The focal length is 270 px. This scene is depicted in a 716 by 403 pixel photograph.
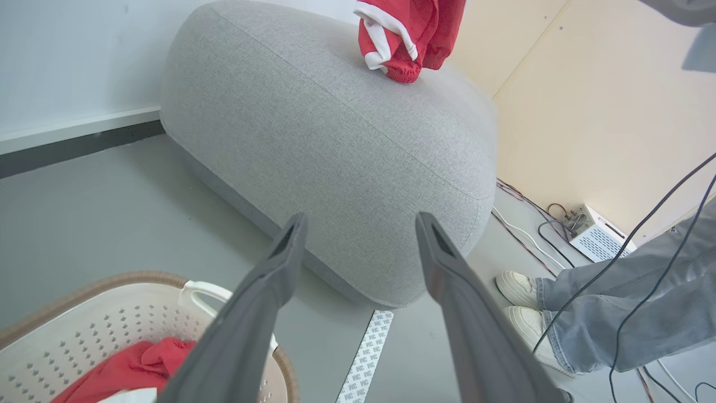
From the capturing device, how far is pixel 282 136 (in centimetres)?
36.6

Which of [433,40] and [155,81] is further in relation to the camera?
[155,81]

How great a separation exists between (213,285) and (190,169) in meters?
0.300

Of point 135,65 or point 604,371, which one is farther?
point 604,371

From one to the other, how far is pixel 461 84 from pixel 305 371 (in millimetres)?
733

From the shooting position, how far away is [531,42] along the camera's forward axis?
44.52 inches

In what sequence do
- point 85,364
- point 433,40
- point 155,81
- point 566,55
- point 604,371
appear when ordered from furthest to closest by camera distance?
1. point 566,55
2. point 604,371
3. point 155,81
4. point 433,40
5. point 85,364

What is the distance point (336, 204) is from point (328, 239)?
0.198 feet

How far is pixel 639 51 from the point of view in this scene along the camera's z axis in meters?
0.996

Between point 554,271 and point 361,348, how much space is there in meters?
0.873

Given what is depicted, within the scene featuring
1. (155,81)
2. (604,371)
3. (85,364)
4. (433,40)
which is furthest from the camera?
(604,371)

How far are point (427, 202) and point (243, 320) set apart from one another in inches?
12.07

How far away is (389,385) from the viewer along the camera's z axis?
0.441 m

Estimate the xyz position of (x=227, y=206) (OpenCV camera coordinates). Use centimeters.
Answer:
(-25.6, -1.3, 52.9)

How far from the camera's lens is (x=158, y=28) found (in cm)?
44.4

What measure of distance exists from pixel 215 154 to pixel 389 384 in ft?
1.538

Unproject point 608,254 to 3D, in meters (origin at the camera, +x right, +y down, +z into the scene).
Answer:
(1.163, 0.194, 1.208)

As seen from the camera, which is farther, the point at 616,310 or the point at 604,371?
the point at 604,371

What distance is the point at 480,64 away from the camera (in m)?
1.241

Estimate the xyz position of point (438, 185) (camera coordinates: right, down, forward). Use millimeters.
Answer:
(103, -35, 348)

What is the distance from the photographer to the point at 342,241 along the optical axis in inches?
15.44

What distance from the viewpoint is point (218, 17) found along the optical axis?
1.211ft

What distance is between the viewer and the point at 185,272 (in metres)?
0.412
